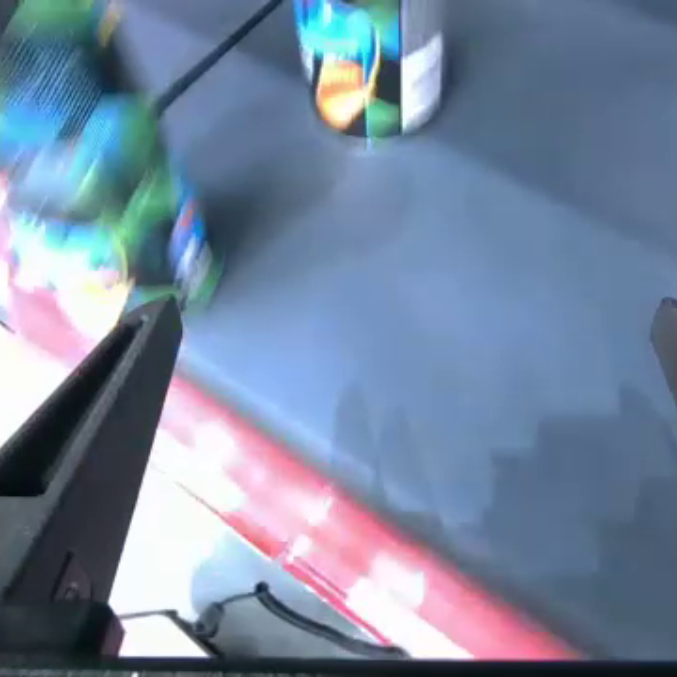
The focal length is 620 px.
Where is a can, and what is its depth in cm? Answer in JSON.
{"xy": [371, 40], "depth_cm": 24.6}
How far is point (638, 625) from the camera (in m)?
0.19
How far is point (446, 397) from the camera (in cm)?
23.1
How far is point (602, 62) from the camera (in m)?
0.32
